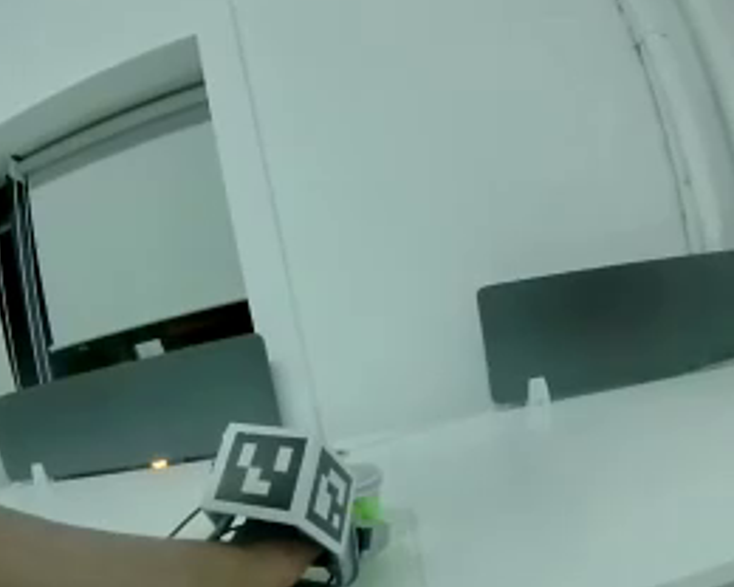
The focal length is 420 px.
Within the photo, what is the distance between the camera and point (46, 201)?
3.673 feet

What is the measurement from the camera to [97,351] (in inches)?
42.78

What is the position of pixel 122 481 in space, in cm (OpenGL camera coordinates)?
(-51.0, -37.5, -74.3)

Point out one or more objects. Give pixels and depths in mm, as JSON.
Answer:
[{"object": "table", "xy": [687, 486], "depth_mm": 378}]

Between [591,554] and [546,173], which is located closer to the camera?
[591,554]

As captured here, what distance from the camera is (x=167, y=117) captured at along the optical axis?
1143 millimetres

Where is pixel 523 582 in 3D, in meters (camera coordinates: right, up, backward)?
(0.133, -0.222, -0.285)

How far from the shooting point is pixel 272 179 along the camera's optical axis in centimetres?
94.7

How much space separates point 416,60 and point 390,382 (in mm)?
733

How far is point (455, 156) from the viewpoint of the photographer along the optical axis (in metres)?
0.961

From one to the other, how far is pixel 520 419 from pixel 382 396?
29.7cm

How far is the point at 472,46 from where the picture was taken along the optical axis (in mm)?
986

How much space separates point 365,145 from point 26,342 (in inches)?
43.99

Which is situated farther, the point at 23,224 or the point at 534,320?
the point at 23,224

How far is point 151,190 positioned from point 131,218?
0.316 ft

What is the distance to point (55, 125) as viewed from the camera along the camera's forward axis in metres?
1.056

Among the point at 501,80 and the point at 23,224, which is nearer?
the point at 501,80

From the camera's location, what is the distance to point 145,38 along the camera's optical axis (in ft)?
3.181
